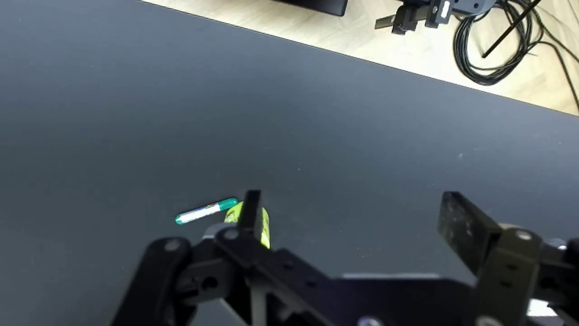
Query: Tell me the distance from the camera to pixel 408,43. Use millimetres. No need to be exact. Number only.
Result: 1354
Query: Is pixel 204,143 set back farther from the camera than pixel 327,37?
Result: nope
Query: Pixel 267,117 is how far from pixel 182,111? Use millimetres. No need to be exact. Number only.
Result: 145
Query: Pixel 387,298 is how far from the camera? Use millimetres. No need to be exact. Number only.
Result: 88
